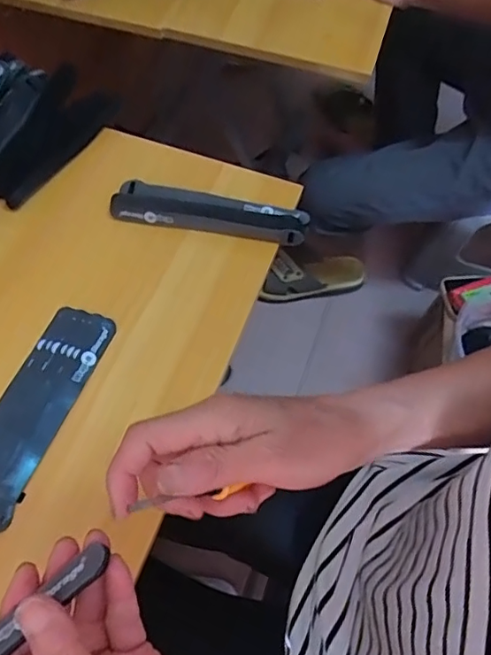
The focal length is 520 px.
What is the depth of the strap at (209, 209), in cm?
54.3
